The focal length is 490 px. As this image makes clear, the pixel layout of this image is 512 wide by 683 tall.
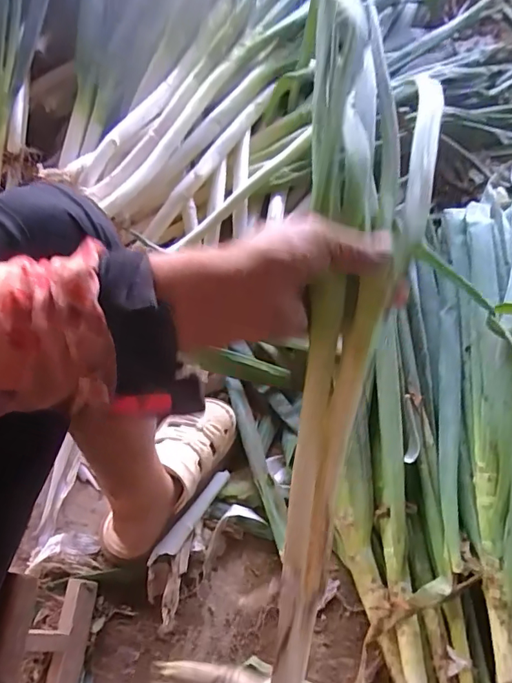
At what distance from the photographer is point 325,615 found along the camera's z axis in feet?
2.00

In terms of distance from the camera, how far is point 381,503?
62.3 cm

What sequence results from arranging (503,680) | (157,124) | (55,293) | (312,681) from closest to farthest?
(55,293) → (503,680) → (312,681) → (157,124)

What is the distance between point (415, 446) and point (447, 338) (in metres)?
0.16

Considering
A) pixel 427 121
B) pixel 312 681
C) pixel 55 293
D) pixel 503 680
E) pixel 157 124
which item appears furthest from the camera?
pixel 157 124

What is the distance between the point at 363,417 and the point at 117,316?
1.559ft

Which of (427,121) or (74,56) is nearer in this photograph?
(427,121)

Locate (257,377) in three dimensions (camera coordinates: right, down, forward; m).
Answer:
(0.001, 0.060, 0.728)

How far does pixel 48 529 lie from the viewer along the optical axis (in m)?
0.64

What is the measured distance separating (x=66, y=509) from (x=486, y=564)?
536mm

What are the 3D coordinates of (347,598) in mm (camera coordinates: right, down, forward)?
(119, 342, 620)

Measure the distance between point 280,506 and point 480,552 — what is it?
25.0 cm

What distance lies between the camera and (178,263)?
0.945 ft

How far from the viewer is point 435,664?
1.778 ft

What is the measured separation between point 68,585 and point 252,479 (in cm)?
27.4

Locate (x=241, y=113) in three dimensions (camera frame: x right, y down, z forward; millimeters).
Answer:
(-26, -344, 808)

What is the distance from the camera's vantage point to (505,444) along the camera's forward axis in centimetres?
57.6

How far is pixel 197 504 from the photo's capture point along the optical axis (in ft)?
2.07

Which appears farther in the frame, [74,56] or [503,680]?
[74,56]

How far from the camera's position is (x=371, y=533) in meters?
0.64

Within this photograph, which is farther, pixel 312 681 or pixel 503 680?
pixel 312 681

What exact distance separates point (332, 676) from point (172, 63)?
0.95 metres

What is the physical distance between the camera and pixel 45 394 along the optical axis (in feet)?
0.88
